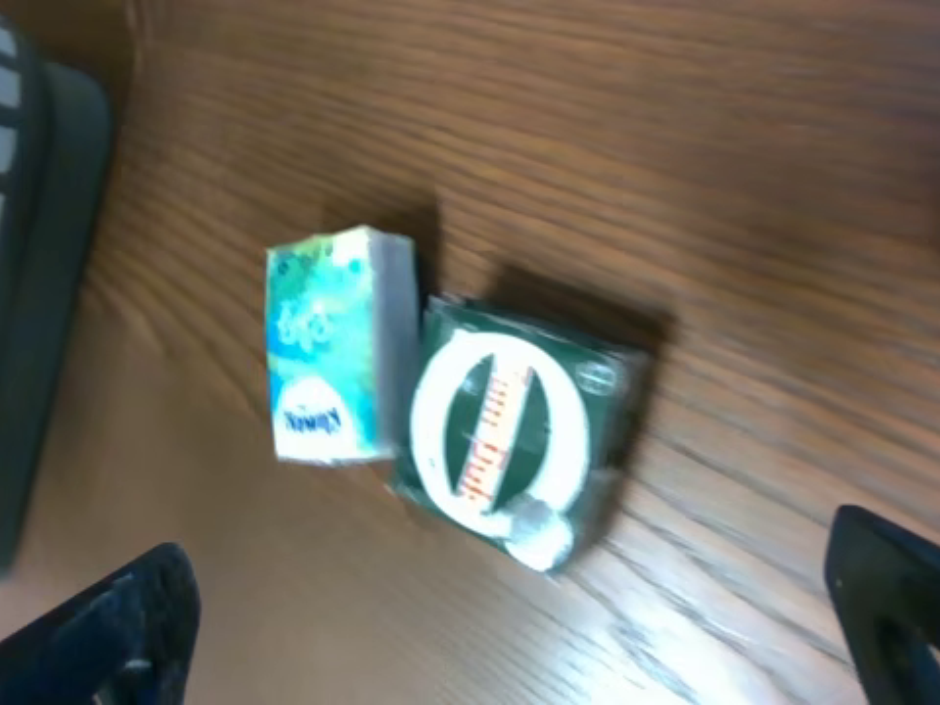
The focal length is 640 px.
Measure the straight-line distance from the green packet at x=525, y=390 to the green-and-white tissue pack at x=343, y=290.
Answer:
Approx. 7.1 centimetres.
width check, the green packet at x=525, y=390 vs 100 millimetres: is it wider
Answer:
No.
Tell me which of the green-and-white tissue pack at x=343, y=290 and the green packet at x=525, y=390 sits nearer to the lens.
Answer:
The green packet.
